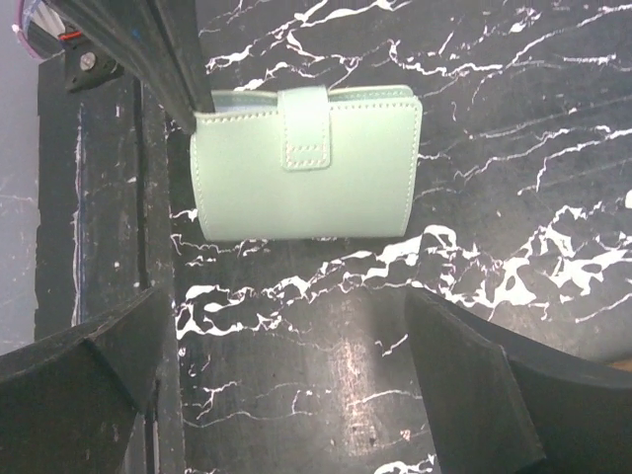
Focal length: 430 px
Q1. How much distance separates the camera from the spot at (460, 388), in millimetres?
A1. 103

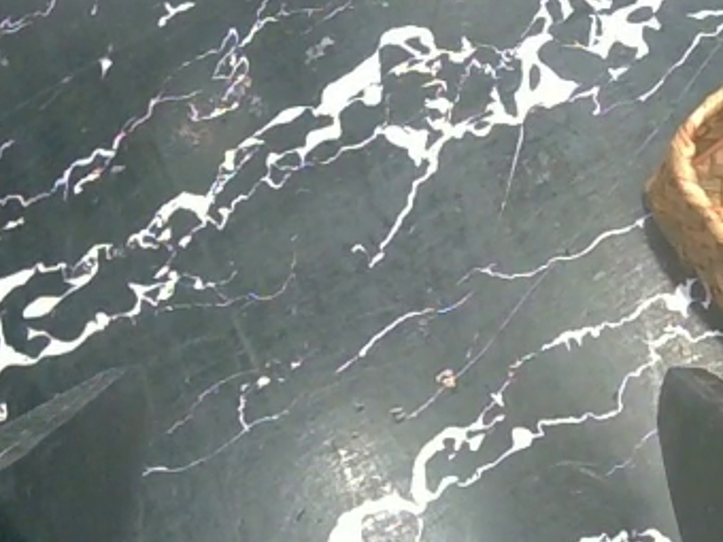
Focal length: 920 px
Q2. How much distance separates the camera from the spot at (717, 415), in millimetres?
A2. 117

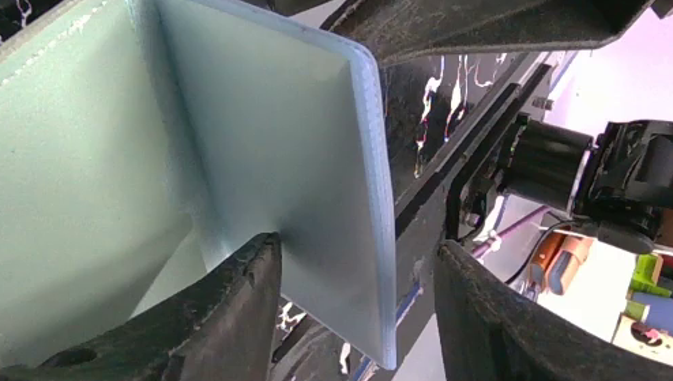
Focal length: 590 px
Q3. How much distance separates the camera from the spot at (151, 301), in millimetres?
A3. 147

